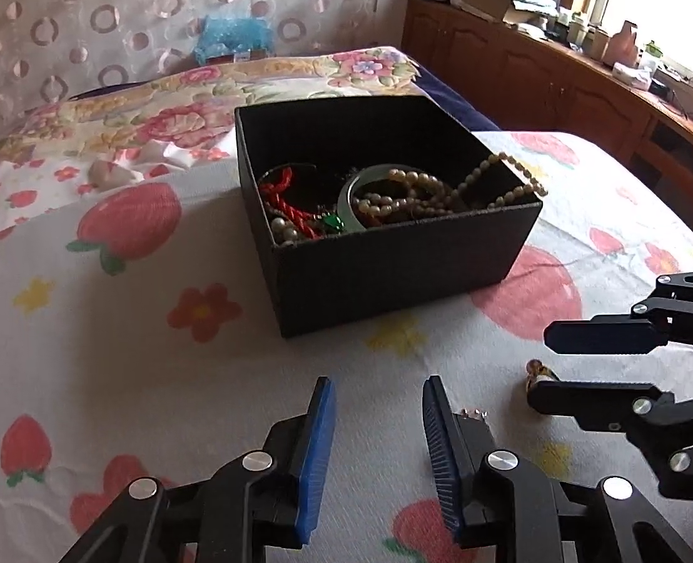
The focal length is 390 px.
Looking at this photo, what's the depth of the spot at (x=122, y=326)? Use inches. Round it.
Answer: 7in
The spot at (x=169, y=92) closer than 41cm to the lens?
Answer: nope
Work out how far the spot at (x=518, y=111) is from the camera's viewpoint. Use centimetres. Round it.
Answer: 137cm
